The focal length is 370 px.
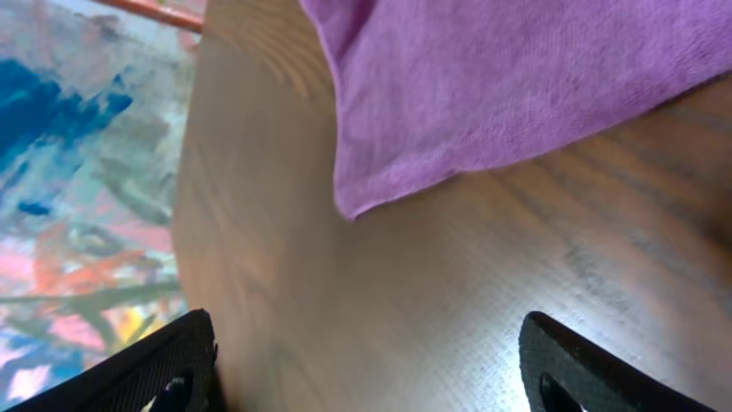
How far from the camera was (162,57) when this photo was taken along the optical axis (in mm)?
907

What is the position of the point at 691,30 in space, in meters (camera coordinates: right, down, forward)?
(0.099, -0.052, 0.110)

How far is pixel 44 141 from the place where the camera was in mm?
873

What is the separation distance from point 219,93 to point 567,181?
0.533 m

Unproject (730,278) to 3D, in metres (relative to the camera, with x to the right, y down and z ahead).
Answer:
(0.101, 0.020, 0.101)

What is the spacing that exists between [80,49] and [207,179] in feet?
1.845

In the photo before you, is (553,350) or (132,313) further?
(132,313)

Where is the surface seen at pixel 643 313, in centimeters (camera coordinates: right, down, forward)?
(8.9, 3.4, 11.6)

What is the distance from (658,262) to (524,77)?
3.35 inches

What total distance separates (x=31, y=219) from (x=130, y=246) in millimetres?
241

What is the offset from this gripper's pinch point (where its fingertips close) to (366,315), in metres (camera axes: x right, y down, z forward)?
(0.003, 0.034, 0.137)

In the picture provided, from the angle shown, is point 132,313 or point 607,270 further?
point 132,313

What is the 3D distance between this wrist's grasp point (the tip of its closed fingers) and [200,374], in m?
0.040

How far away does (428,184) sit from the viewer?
19.5 cm

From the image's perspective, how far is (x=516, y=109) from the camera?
0.512 feet

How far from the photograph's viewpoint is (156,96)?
941 mm

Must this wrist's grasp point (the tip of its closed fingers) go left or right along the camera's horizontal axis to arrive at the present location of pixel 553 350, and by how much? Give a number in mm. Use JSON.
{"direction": "right", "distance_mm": 41}

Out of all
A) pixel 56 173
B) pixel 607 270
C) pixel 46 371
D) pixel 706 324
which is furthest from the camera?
pixel 46 371

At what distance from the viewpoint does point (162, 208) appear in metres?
1.093

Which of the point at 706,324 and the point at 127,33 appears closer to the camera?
the point at 706,324

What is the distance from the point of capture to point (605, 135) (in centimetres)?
12.8

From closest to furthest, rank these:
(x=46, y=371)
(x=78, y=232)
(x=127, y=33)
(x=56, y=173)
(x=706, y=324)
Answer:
(x=706, y=324)
(x=127, y=33)
(x=56, y=173)
(x=78, y=232)
(x=46, y=371)

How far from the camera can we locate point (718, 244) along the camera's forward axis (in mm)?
104

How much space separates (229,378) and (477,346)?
37.2 cm

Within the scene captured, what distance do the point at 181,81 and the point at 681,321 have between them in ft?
3.515

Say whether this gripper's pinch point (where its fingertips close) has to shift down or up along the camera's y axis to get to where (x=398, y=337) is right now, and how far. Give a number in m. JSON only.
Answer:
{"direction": "down", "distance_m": 0.039}

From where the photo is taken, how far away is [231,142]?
0.485 meters
